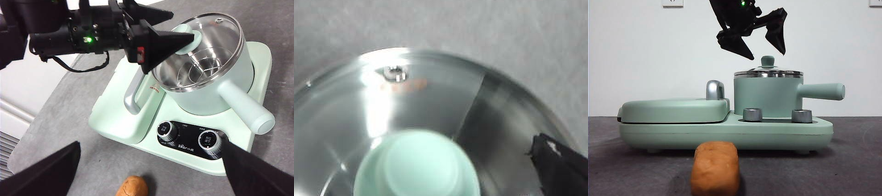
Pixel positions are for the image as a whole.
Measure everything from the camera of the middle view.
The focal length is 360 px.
### Tell me how to nudge the arm so it's aiming right at the mint-green knob near 418,190. [millimeters]
right: 3, down: 14

